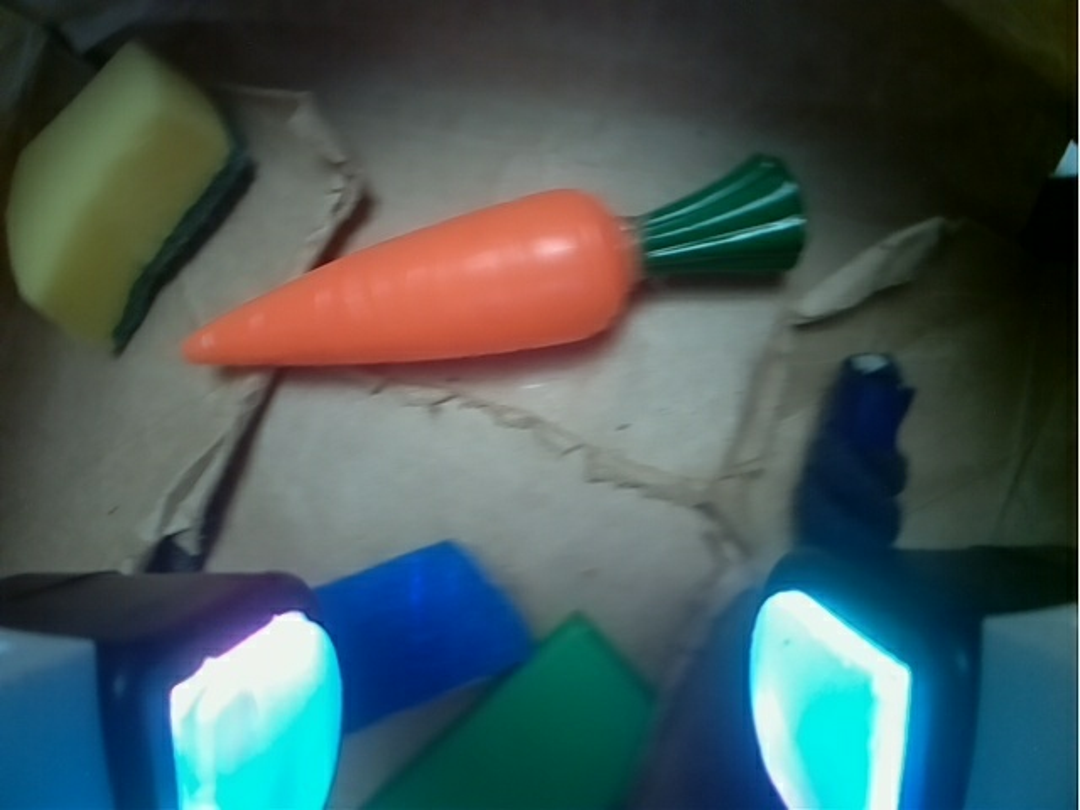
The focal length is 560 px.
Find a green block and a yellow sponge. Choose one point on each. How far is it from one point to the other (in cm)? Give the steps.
Green block: pixel (532, 729), depth ≈ 9.7 cm
Yellow sponge: pixel (105, 188), depth ≈ 10.8 cm
Difference in the image plane ≈ 13.5 cm
Depth difference = 10.8 − 9.7 = 1.1 cm
Distance = √(difference in the image plane² + depth difference²) = √(13.5² + 1.1²) = 13.5 cm
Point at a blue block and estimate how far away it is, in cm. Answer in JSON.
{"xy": [412, 621], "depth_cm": 9.9}
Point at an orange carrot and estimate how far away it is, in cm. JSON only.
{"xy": [441, 301], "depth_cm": 10.0}
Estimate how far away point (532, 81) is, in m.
0.122
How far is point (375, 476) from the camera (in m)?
0.120
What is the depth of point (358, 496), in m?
0.120
